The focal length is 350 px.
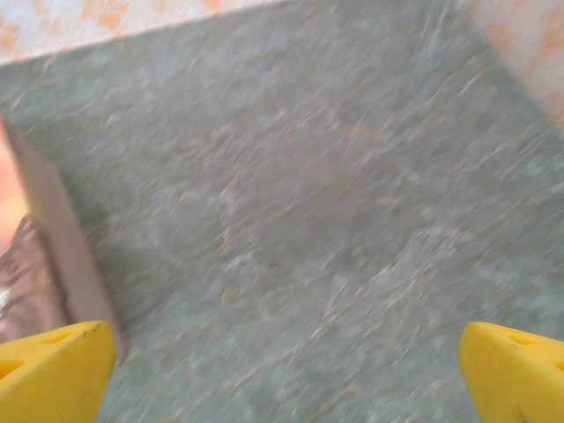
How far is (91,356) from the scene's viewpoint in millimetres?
84

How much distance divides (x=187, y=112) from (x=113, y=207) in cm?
13.8

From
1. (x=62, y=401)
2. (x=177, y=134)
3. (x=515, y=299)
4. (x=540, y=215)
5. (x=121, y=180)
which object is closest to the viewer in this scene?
(x=62, y=401)

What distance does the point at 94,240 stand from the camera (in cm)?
33.6

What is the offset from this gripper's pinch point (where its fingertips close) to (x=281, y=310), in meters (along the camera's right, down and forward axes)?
(-0.004, 0.051, 0.199)

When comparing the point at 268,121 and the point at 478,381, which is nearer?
the point at 478,381

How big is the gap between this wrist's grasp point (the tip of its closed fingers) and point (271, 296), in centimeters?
21.0

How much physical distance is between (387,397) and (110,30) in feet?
1.802

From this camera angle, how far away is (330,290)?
298 mm

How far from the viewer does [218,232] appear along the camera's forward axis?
1.084ft

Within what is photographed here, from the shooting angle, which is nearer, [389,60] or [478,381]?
[478,381]

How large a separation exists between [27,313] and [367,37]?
0.457 m

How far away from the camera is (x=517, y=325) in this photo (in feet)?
0.900

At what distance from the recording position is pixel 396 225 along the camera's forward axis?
321mm

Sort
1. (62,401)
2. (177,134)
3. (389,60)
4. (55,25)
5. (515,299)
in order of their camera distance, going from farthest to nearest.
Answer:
(55,25) → (389,60) → (177,134) → (515,299) → (62,401)

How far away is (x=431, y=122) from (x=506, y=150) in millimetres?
80

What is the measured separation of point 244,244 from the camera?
12.71 inches

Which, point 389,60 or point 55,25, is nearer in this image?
point 389,60

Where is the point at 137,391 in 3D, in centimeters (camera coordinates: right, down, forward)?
(-11.7, 14.5, 27.1)

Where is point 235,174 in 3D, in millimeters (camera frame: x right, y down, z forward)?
(-52, -35, 359)

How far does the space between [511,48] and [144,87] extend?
1.568 feet

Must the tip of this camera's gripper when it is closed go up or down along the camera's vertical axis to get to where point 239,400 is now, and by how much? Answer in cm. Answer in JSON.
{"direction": "down", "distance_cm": 11.3}

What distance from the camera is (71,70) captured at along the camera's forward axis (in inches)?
17.93

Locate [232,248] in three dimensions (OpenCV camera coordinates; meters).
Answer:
(-0.050, 0.037, 0.322)

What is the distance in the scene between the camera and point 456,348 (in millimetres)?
270

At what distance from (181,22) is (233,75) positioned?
0.142 meters

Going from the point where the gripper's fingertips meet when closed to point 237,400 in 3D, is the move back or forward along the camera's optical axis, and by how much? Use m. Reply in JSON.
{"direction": "forward", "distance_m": 0.170}
